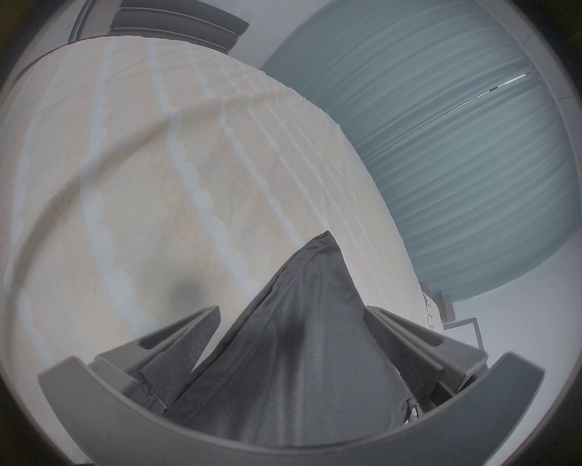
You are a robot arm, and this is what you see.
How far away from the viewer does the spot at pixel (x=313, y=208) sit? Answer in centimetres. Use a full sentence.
Seen from the camera, the spot at pixel (x=313, y=208) lies at a depth of 23.2 cm.
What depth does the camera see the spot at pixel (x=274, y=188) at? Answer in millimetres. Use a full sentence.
The estimated depth of the spot at pixel (x=274, y=188) from the camera is 187 mm.
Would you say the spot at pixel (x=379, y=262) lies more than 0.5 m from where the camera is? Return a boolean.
False
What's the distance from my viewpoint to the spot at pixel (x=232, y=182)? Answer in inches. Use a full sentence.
Relative to the camera, the spot at pixel (x=232, y=182) sits at a depth of 5.7 in.
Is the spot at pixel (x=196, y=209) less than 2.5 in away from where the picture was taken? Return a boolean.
False
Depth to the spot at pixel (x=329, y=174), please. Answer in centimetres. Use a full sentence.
The spot at pixel (x=329, y=174) sits 34.4 cm from the camera.
